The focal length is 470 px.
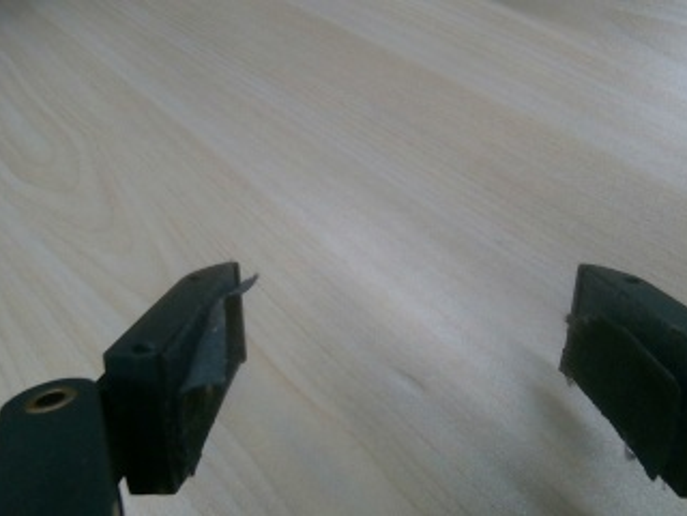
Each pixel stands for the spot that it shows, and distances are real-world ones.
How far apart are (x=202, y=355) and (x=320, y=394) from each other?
0.06 meters

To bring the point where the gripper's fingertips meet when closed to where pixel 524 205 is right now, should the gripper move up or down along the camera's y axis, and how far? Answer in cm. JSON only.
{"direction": "up", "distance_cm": 2.3}

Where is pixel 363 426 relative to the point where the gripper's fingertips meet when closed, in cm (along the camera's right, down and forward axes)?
(-0.8, 3.8, 1.0)

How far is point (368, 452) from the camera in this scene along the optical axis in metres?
0.12

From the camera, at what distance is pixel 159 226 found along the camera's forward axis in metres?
0.17

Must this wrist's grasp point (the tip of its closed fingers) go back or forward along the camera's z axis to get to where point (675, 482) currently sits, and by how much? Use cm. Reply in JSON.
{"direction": "back", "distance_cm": 4.5}

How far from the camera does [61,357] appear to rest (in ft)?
0.49

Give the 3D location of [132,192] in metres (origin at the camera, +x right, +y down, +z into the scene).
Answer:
(-0.081, -0.025, 0.181)

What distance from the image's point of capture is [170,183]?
179 mm

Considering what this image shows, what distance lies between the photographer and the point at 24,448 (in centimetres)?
5.4

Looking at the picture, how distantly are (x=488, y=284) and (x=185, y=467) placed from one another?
95 millimetres

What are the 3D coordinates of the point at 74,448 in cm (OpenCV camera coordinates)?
(-3.0, 2.1, 5.3)

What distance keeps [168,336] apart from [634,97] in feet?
0.56

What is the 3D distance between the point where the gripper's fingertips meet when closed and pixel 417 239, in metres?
0.04

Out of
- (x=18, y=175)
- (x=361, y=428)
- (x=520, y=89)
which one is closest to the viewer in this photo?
(x=361, y=428)

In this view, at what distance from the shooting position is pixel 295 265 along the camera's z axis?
150mm

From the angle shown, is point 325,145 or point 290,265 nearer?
point 290,265

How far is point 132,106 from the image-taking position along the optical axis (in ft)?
0.68

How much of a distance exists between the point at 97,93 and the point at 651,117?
0.23 m

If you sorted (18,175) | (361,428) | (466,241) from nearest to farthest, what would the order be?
(361,428) < (466,241) < (18,175)

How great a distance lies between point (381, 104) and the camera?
0.588 feet

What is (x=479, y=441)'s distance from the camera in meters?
0.11

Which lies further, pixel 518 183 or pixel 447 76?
pixel 447 76

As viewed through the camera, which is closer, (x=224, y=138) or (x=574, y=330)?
(x=574, y=330)

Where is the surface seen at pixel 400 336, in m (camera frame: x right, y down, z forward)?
(0.016, 0.022, 0.132)

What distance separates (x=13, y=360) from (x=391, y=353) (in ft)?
0.40
